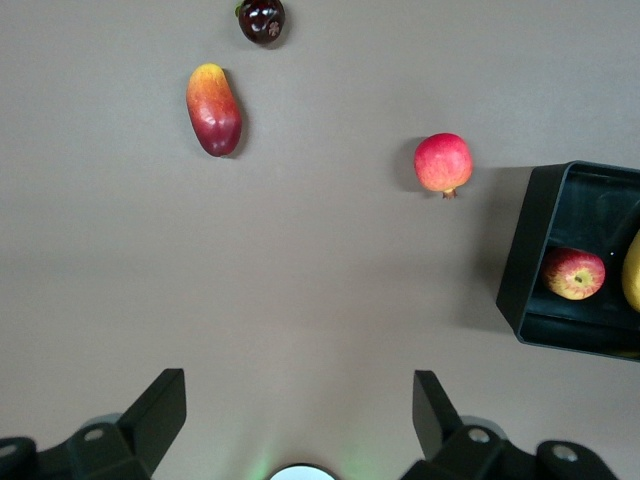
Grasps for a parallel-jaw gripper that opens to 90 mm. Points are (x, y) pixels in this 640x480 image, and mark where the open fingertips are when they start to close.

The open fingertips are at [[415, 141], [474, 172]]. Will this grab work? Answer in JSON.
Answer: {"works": true}

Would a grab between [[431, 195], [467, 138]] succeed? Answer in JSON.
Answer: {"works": true}

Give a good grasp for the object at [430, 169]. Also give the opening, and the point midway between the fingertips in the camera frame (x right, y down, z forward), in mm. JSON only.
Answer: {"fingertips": [[436, 196], [447, 129]], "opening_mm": 90, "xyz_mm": [160, -109, 521]}

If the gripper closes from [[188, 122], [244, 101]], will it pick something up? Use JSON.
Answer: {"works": true}

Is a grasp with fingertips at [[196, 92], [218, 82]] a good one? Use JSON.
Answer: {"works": false, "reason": "too_narrow"}

